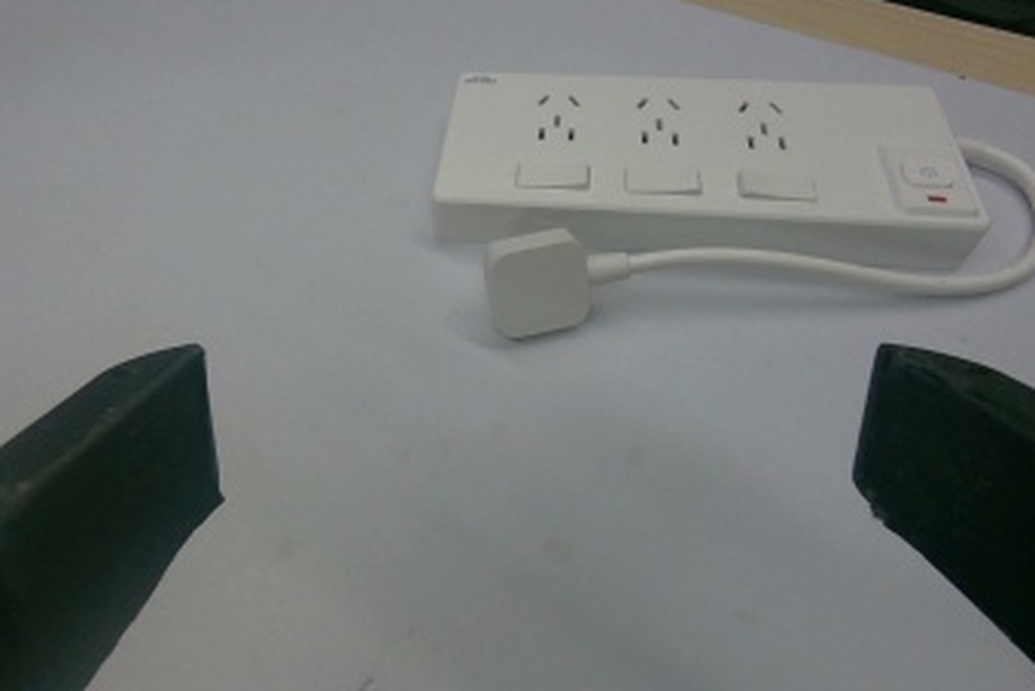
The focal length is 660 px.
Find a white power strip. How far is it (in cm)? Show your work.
Position in the image: (811, 168)
Opposite edges: (445, 148), (970, 181)
Span in pixels = √((970 - 445)² + (181 - 148)²) = 526 px
Physical span ≈ 20.8 cm
Distance = focal length · physical span / span in pixels = 660 · 20.8 / 526 = 26.1 cm
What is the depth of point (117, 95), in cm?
36.4
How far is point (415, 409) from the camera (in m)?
0.241
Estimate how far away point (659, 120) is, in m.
0.289
